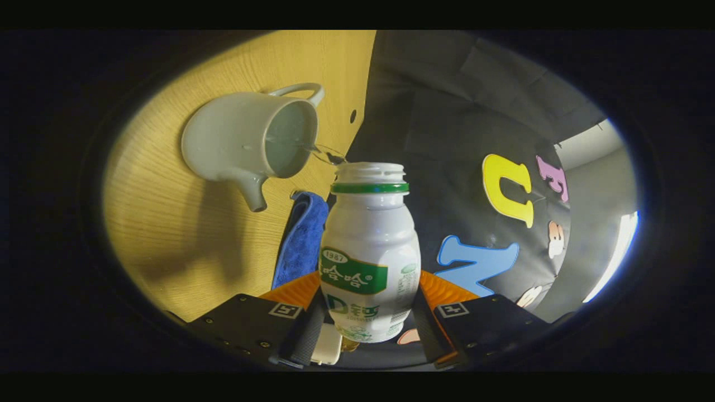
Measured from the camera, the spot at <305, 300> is 0.087 meters away.
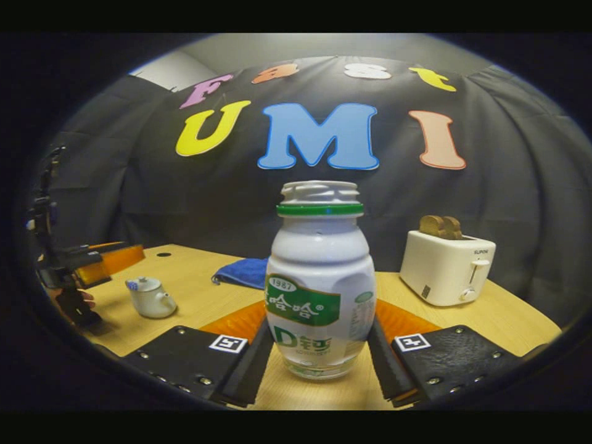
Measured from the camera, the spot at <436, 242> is 0.276 meters away.
